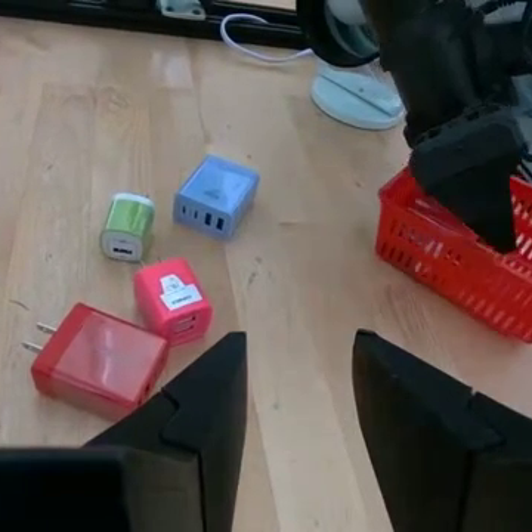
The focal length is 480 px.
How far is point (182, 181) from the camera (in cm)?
37.4
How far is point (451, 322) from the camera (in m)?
0.331
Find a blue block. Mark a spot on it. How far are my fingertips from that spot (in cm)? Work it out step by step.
Where the fingertips would meet: pixel (299, 347), depth ≈ 10.9 cm
Blue block: pixel (215, 194), depth ≈ 33.3 cm
Ahead = object depth - fingertip depth = 33.3 - 10.9 = 22.4 cm
Right of the fingertips ≈ -3.7 cm
Down from the fingertips ≈ -6.9 cm
Straight-line distance = sqrt(ahead^2 + right^2 + down^2) = sqrt(22.4^2 + (-3.7)^2 + (-6.9)^2) = 23.7 cm
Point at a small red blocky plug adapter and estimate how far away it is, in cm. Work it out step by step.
Location: (96, 368)
Edges: (46, 342), (152, 384)
Apparent span = sqrt((152 - 46)^2 + (384 - 342)^2) = 114 px
True span ≈ 5.6 cm
Depth = focal length * true span / apparent span = 480 * 5.6 / 114 = 23.6 cm
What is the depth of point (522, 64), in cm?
28.1
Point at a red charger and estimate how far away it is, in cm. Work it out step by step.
Location: (176, 308)
Edges: (153, 265), (191, 340)
Apparent span = sqrt((191 - 153)^2 + (340 - 265)^2) = 84 px
True span ≈ 4.8 cm
Depth = focal length * true span / apparent span = 480 * 4.8 / 84 = 27.4 cm
